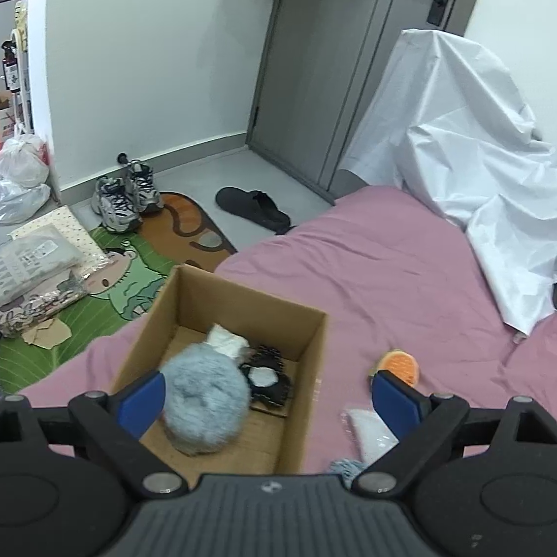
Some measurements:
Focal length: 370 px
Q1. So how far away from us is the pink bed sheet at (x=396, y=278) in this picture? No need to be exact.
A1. Around 54 cm.

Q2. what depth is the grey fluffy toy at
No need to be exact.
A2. Around 30 cm.

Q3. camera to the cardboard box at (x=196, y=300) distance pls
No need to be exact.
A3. Around 37 cm.

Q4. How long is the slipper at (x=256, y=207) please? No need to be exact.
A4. Around 29 cm.

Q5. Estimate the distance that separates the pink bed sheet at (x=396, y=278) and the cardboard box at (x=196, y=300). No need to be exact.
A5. Around 31 cm.

